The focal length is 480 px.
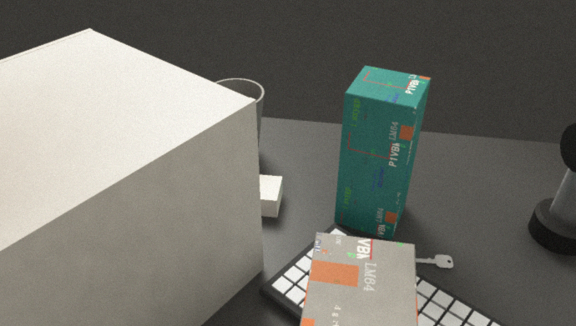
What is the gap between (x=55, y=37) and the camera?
2.577 meters

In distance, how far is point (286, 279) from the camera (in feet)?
1.677

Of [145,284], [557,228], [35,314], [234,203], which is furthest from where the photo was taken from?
[557,228]

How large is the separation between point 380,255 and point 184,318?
250 mm

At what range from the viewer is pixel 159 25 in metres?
2.696

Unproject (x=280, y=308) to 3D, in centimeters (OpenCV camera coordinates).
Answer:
(-0.8, 15.0, 49.6)

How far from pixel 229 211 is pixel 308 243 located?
15.9 cm

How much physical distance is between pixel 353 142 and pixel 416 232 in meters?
0.153

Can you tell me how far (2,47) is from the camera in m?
2.480

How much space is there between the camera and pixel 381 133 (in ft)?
1.639

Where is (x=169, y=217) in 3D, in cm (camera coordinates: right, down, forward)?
(-9.5, 4.3, 38.1)

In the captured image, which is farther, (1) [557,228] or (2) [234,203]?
(1) [557,228]

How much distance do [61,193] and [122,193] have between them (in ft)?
0.127

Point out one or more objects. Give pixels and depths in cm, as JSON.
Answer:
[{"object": "box", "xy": [378, 148], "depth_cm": 51.2}, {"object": "key", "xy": [438, 262], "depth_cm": 54.9}]

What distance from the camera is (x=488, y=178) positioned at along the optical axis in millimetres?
671

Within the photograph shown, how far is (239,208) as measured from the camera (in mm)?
456

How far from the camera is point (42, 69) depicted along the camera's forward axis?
0.458 meters
